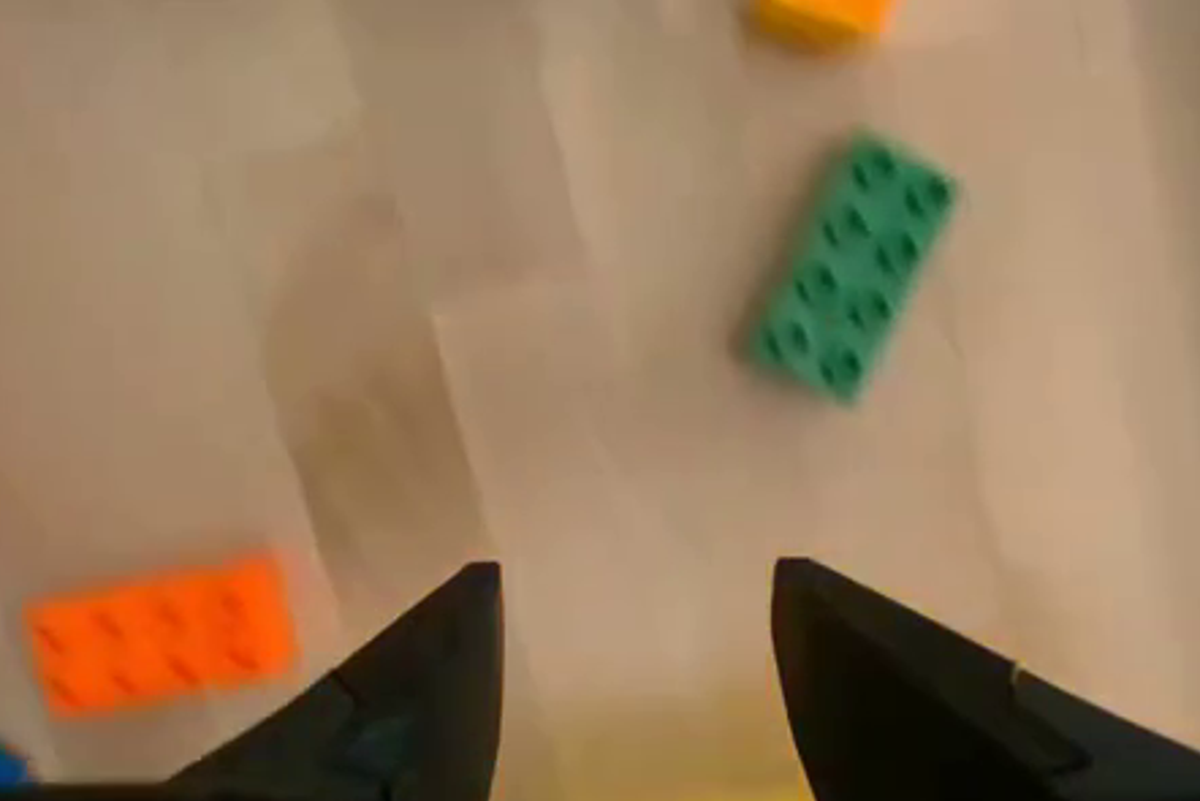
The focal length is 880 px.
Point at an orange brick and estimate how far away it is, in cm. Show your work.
Pixel: (161, 634)
Edge pixels: (35, 662), (288, 612)
Span in pixels = sqrt((288 - 35)^2 + (662 - 612)^2) = 258 px
Actual span ≈ 6.7 cm
Depth = focal length * actual span / span in pixels = 880 * 6.7 / 258 = 22.9 cm
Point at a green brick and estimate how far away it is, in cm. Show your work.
Pixel: (851, 267)
Edge pixels: (790, 380), (906, 150)
Span in pixels = sqrt((906 - 790)^2 + (380 - 150)^2) = 258 px
Actual span ≈ 6.5 cm
Depth = focal length * actual span / span in pixels = 880 * 6.5 / 258 = 22.2 cm
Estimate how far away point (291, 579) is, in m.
0.254
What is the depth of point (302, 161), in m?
0.238
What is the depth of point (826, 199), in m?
0.227
